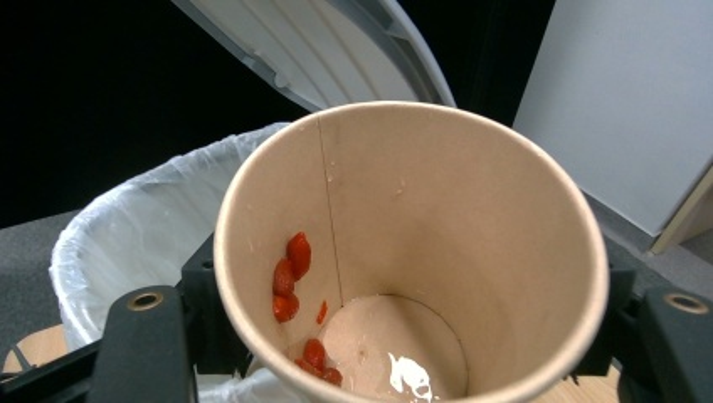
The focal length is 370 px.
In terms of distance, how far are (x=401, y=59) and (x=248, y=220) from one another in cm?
8.1

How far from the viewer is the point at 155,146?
120.2 cm

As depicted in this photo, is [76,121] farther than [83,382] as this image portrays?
Yes

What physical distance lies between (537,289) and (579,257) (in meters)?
0.016

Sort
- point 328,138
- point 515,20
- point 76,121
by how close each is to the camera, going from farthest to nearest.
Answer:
point 515,20 → point 76,121 → point 328,138

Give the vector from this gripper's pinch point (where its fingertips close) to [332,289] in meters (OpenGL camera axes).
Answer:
(-0.018, -0.029, -0.035)

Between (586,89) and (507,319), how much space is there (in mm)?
1562

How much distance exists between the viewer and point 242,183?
7.9 centimetres

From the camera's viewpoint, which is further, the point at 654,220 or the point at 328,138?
the point at 654,220

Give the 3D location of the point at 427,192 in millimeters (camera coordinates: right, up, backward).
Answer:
(24, 3, -119)

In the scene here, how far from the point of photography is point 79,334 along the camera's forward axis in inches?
6.31

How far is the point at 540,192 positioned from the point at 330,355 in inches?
3.66

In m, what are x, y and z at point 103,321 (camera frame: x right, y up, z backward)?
(-0.127, -0.061, -0.182)

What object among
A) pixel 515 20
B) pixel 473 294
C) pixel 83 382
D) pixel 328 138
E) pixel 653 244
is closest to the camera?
pixel 83 382

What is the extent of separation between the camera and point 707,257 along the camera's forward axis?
1.293 metres

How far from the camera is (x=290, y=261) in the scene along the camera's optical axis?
107 millimetres

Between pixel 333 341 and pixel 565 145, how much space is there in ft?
5.377

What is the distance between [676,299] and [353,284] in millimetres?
113

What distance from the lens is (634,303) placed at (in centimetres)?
7.0

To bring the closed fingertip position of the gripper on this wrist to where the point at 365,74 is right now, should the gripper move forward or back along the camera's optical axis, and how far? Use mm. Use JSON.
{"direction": "forward", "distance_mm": 78}

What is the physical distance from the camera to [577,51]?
1331 mm

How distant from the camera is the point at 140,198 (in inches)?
9.78

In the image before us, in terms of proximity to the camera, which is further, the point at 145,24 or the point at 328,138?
the point at 145,24

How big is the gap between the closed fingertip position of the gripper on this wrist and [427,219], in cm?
2.2

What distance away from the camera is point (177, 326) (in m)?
0.060

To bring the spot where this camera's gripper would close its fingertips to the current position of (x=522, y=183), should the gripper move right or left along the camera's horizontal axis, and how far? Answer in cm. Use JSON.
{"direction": "right", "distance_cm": 3.2}

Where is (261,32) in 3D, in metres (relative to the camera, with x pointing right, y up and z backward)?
(-0.058, 0.104, -0.224)
